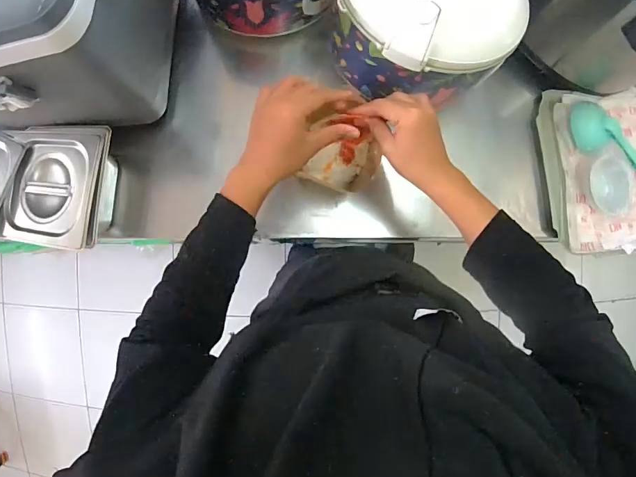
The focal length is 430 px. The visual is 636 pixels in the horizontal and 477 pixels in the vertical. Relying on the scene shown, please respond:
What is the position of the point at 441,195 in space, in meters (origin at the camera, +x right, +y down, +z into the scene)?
(0.132, -0.046, 0.442)

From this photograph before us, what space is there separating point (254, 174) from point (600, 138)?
1.978 feet

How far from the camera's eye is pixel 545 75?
2.151ft

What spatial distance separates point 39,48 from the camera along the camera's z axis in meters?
0.29

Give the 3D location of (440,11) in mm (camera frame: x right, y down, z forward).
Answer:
(135, -248, 407)

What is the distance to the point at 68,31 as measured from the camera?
30.0 centimetres

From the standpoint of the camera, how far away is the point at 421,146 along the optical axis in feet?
1.44

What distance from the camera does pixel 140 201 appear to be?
26.48 inches

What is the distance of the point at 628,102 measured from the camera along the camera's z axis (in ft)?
2.18

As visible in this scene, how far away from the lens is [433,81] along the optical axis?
504 mm

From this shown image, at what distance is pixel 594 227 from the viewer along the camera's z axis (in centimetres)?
64.9

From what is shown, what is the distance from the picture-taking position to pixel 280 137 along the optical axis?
1.391ft

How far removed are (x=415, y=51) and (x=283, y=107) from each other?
163 millimetres

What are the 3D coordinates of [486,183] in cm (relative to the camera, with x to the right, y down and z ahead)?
(27.7, -9.0, 66.2)
